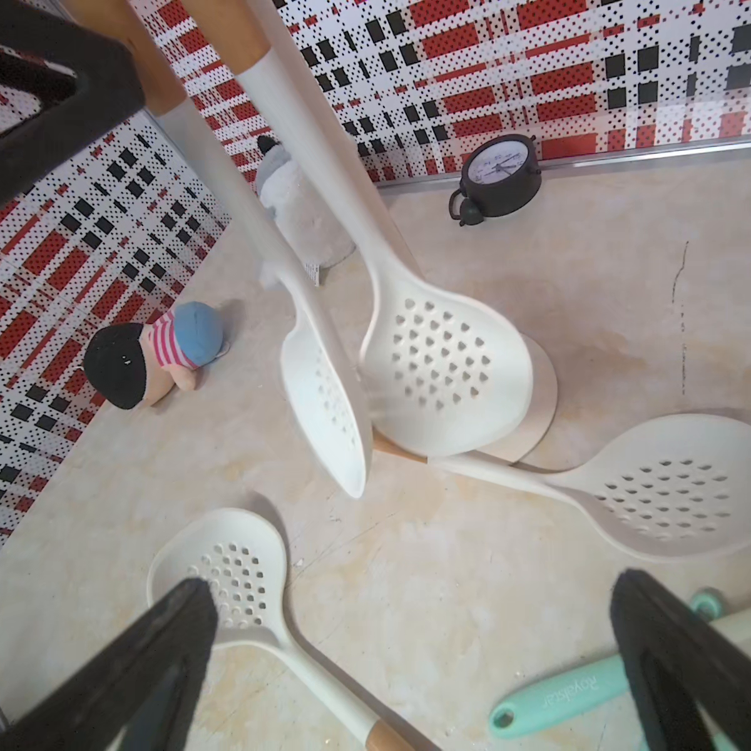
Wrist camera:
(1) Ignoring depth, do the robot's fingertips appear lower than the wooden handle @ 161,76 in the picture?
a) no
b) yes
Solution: b
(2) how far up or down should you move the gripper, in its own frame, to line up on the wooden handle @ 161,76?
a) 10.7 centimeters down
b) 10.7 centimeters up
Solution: b
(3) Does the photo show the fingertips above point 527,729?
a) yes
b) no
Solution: a
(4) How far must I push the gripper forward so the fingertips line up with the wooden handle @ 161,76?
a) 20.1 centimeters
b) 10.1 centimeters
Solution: b
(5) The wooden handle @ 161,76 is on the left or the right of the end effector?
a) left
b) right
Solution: a
